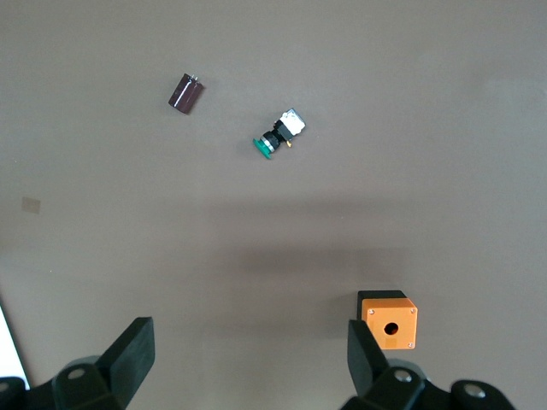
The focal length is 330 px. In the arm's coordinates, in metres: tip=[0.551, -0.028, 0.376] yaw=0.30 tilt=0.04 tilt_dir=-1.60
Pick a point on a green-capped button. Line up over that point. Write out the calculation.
Green-capped button: at (275, 136)
Going straight down, the gripper lands at: (269, 208)
Offset right in the picture ≈ 0.011 m
Offset up in the picture ≈ 0.113 m
Picture right, in the arm's axes = (cos(yaw), sin(yaw)) = (cos(0.30), sin(0.30)) = (0.955, 0.296)
Picture up, in the arm's axes = (-sin(yaw), cos(yaw)) = (-0.296, 0.955)
Move = offset right · picture right + offset up · picture up = 0.011 · (0.955, 0.296) + 0.113 · (-0.296, 0.955) = (-0.023, 0.111) m
Goal = tip + move = (0.551, -0.028) + (-0.023, 0.111) = (0.528, 0.083) m
Length of the move = √((-0.023)² + 0.111²) = 0.113 m
Lined up before the move (within 0.02 m)? 0.113 ≥ 0.02, so no
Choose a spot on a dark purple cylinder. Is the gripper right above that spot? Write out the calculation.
Dark purple cylinder: at (185, 92)
Going straight down, the gripper lands at: (269, 208)
Offset right in the picture ≈ -0.119 m
Offset up in the picture ≈ 0.177 m
Picture right, in the arm's axes = (cos(yaw), sin(yaw)) = (cos(0.30), sin(0.30)) = (0.955, 0.296)
Picture up, in the arm's axes = (-sin(yaw), cos(yaw)) = (-0.296, 0.955)
Move = offset right · picture right + offset up · picture up = -0.119 · (0.955, 0.296) + 0.177 · (-0.296, 0.955) = (-0.166, 0.134) m
Goal = tip + move = (0.551, -0.028) + (-0.166, 0.134) = (0.385, 0.106) m
Length of the move = √((-0.166)² + 0.134²) = 0.213 m
Lined up (within 0.02 m)? 0.213 ≥ 0.02, so no
